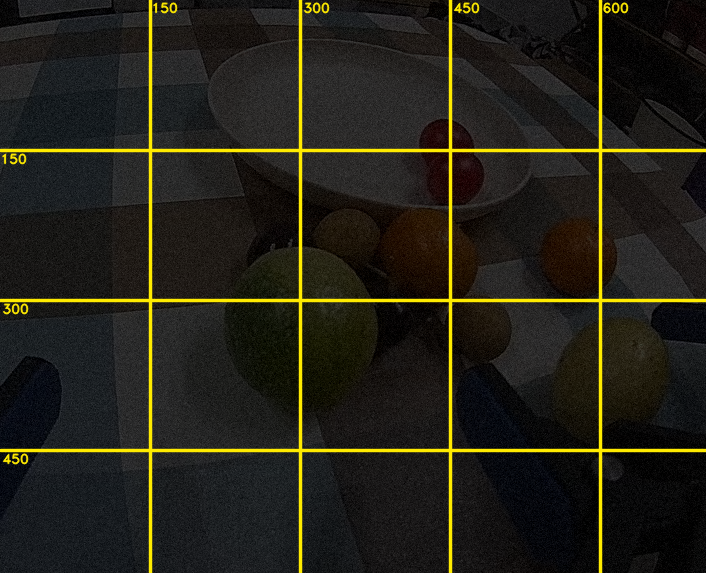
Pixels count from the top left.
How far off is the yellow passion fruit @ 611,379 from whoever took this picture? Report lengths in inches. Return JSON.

{"result_in": 7.0}

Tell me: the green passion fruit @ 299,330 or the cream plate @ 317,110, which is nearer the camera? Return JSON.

{"result": "green passion fruit"}

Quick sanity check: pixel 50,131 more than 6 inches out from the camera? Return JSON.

{"result": true}

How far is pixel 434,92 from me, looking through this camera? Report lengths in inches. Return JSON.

{"result_in": 15.3}

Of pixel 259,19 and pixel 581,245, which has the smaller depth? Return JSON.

{"result": "pixel 581,245"}

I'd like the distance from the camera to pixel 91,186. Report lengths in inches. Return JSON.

{"result_in": 9.7}

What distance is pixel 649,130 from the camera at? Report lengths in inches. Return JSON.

{"result_in": 49.9}

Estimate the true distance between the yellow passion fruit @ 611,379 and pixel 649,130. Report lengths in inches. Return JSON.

{"result_in": 58.2}

